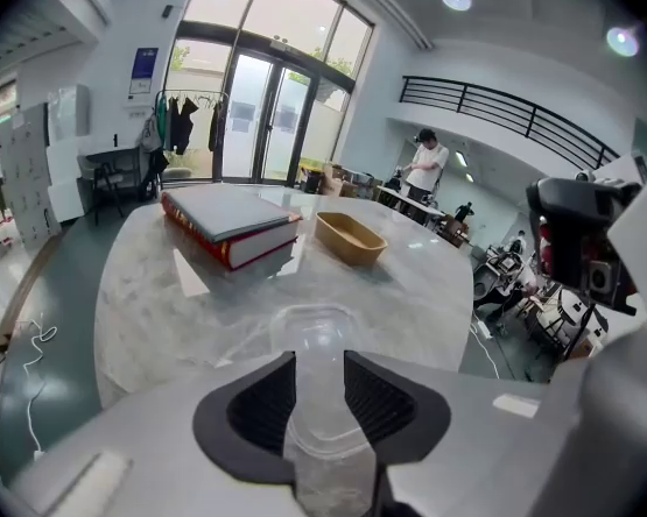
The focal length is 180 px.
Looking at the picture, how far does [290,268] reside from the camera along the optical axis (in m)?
0.289

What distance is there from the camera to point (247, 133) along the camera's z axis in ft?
8.467

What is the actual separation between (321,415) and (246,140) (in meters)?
3.646

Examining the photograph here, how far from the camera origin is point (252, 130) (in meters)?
2.603

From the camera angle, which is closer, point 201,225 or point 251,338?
point 251,338

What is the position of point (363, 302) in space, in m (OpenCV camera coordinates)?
(0.063, 0.069, 0.270)

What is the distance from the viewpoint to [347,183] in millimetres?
3500

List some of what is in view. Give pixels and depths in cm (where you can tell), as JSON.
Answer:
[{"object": "person", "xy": [423, 168]}, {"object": "lid", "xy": [318, 327], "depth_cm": 20.9}]

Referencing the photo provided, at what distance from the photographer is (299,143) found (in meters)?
3.180

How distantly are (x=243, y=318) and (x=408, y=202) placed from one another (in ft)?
6.234

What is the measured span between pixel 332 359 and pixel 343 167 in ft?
14.224

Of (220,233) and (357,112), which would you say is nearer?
(220,233)

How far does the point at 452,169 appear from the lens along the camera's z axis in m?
5.675

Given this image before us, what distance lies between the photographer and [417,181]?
206.7 centimetres

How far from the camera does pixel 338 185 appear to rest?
346.5 cm

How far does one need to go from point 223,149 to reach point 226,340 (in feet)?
11.115

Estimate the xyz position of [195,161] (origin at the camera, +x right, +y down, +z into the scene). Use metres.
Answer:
(-2.110, -1.650, 2.315)

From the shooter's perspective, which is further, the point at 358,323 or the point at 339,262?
the point at 339,262
